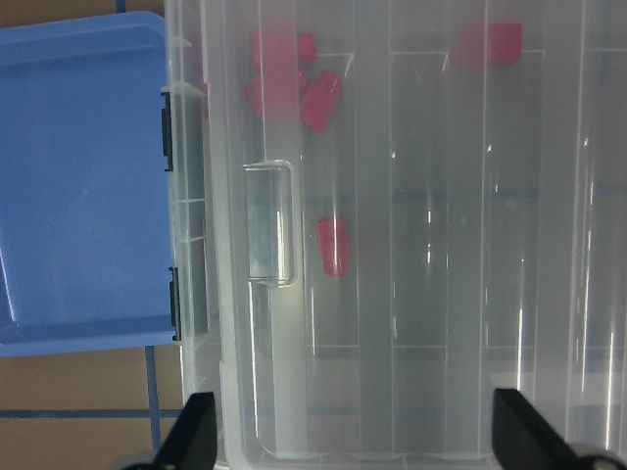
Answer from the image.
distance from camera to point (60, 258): 49.3 centimeters
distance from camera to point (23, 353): 48.9 centimeters
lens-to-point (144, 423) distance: 51.5 centimeters
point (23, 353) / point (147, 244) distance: 18.2 centimeters
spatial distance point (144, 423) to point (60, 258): 20.7 centimeters
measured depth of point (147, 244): 48.6 centimeters
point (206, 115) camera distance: 32.8 centimeters
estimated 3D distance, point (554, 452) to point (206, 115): 29.4 centimeters
